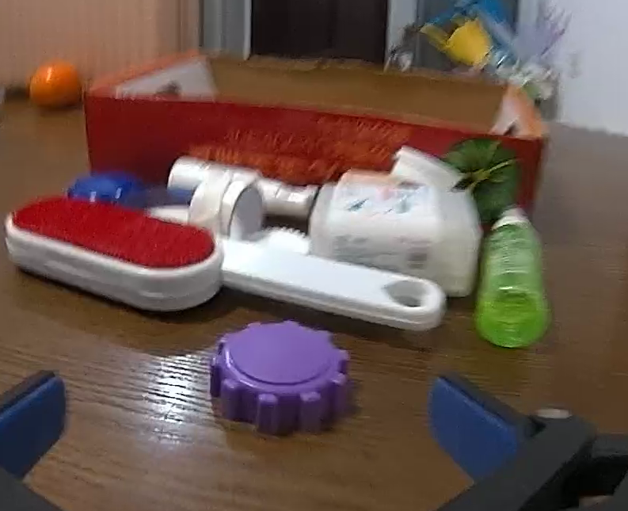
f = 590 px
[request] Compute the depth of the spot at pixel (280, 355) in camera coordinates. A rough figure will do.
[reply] That's 22 centimeters.
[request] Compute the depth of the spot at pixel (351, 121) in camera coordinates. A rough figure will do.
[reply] That's 36 centimeters.
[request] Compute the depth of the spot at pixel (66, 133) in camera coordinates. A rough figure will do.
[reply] That's 53 centimeters.
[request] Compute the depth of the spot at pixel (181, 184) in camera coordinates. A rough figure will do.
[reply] That's 37 centimeters.
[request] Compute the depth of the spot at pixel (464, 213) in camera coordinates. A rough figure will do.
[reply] That's 29 centimeters.
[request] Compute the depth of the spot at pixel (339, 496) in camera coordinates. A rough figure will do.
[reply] That's 18 centimeters.
